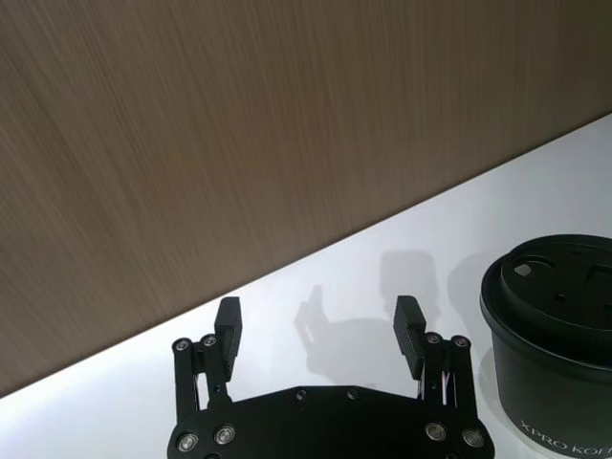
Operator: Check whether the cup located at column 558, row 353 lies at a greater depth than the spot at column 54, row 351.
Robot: No.
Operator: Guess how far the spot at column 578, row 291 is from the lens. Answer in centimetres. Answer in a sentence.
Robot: The spot at column 578, row 291 appears at a camera distance of 17.0 centimetres.
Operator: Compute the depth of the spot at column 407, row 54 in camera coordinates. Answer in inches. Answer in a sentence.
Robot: The camera sees the spot at column 407, row 54 at a depth of 15.3 inches.
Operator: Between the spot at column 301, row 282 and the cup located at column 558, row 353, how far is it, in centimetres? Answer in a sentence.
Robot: The real-world distance between the cup located at column 558, row 353 and the spot at column 301, row 282 is approximately 25.2 centimetres.
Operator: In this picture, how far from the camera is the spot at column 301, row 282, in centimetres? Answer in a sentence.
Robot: Looking through the camera, the spot at column 301, row 282 is about 38.5 centimetres away.
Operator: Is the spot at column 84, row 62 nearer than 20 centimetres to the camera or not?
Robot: No.
